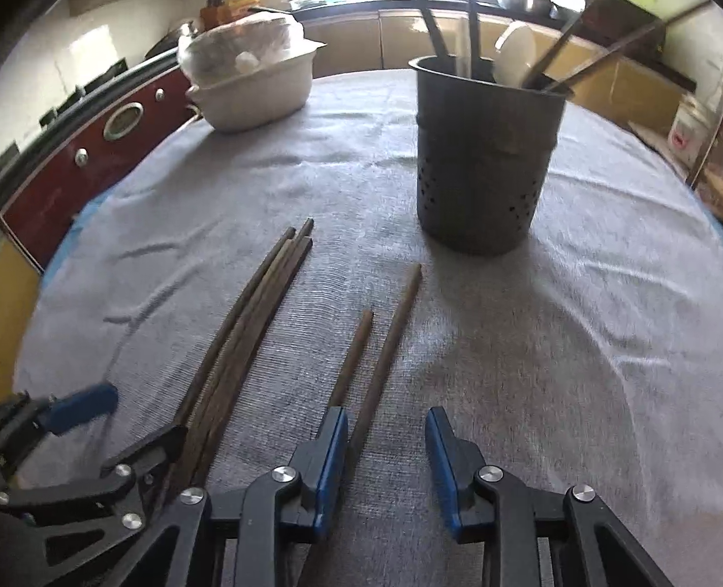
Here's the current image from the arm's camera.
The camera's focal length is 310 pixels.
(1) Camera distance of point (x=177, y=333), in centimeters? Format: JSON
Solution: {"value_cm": 16.6}
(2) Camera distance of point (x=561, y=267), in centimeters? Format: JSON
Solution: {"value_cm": 16.1}
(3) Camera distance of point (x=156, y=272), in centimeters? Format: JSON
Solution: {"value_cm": 20.5}
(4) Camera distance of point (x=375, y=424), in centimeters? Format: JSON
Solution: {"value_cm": 12.3}
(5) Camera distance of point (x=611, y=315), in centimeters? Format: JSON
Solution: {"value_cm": 13.8}
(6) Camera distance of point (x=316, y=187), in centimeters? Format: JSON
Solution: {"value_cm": 23.2}
